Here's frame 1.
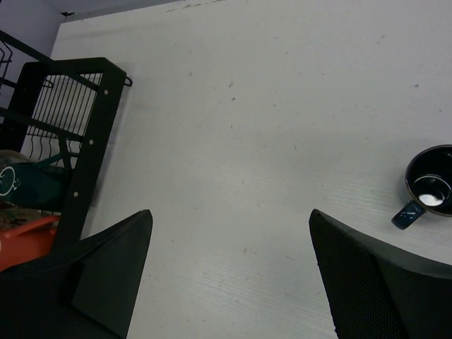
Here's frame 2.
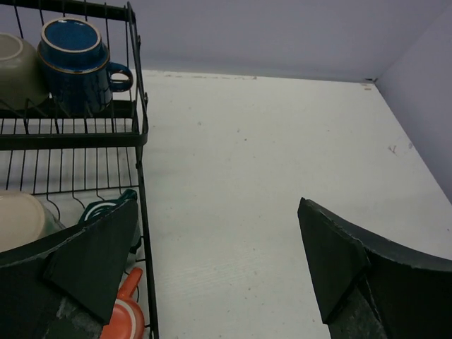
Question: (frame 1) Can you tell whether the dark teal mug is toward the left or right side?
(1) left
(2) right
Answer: 1

